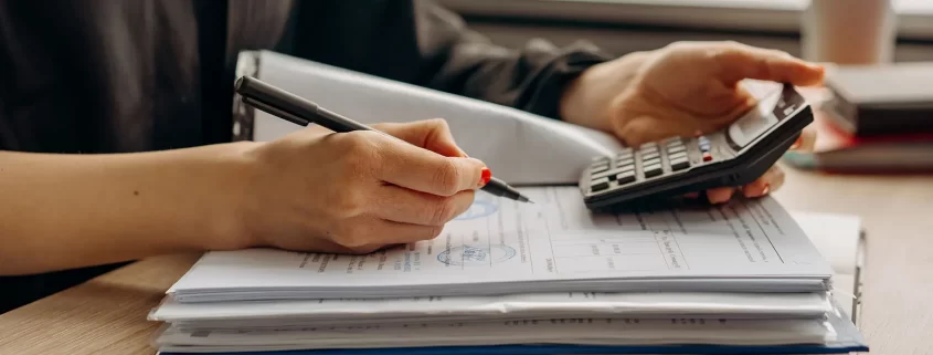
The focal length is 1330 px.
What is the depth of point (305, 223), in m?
0.588
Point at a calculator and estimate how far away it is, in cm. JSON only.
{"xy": [699, 155], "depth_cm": 65.9}
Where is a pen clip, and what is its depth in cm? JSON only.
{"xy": [274, 111], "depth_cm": 59.0}
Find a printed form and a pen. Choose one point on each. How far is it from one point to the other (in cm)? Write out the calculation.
Printed form: pixel (545, 249), depth ≈ 59.0 cm
Pen: pixel (326, 118), depth ≈ 59.7 cm
Gap across the image ≈ 11.5 cm
Depth gap = 59.7 - 59.0 = 0.7 cm
Straight-line distance = √(gap across the image² + depth gap²) = √(11.5² + 0.7²) = 11.5 cm
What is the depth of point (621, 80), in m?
0.776
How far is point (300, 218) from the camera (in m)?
0.587
